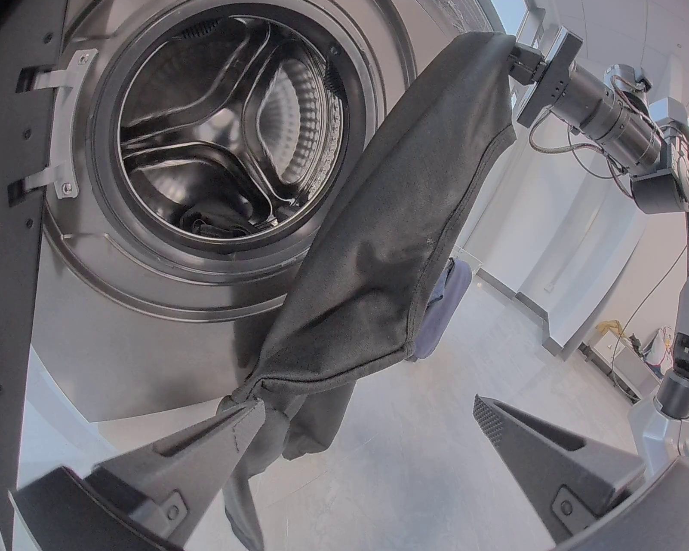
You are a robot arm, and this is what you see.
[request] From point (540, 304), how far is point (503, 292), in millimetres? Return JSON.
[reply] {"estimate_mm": 513}
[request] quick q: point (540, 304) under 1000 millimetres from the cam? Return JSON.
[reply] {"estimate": false}
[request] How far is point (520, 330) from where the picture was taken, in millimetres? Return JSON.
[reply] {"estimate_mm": 1345}
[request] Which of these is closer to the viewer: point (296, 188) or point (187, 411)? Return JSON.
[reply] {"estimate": "point (187, 411)"}
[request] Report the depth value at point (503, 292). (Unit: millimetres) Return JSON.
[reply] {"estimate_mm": 2012}
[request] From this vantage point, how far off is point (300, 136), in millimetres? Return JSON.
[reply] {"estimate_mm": 506}
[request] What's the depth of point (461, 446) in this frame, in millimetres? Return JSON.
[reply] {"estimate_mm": 450}
